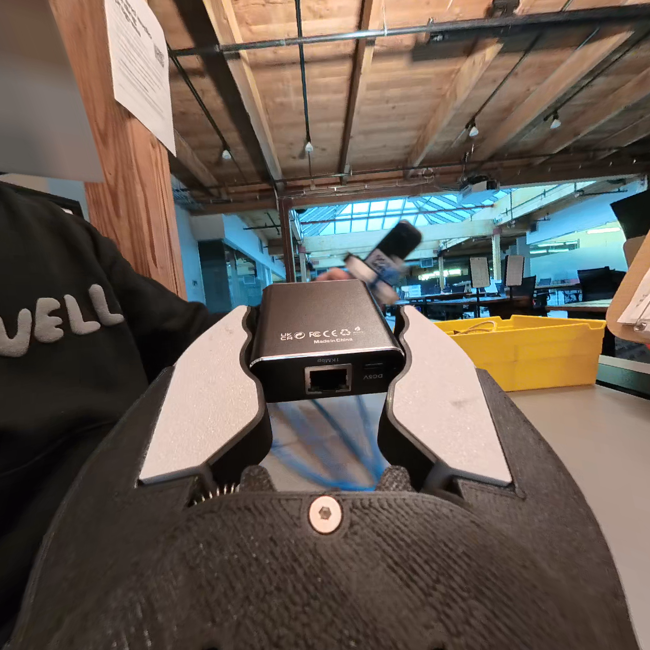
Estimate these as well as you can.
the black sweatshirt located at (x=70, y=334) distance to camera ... 28 centimetres
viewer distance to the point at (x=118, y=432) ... 7 centimetres
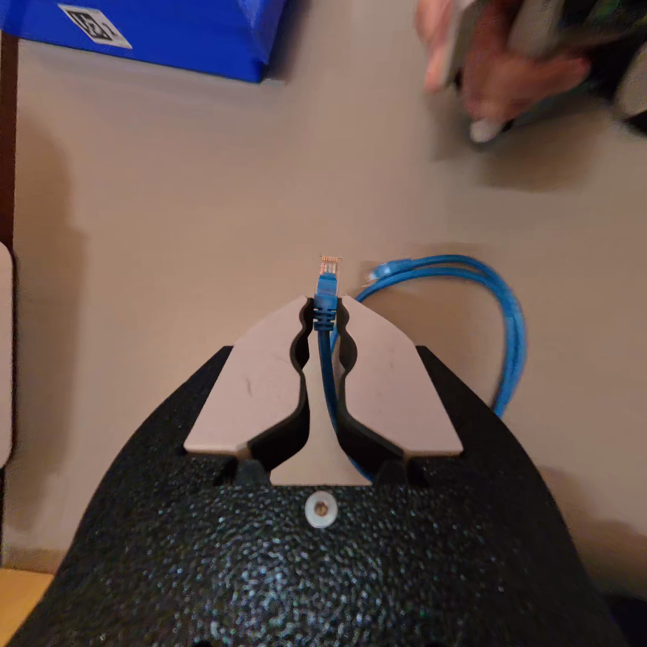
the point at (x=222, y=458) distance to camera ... 6 centimetres
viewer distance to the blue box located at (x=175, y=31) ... 20 centimetres
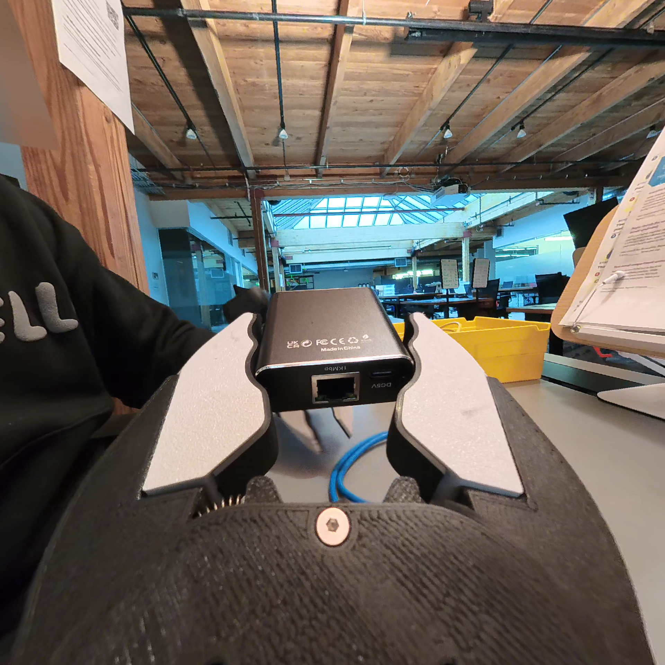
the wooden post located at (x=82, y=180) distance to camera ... 71 centimetres
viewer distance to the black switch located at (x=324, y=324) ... 11 centimetres
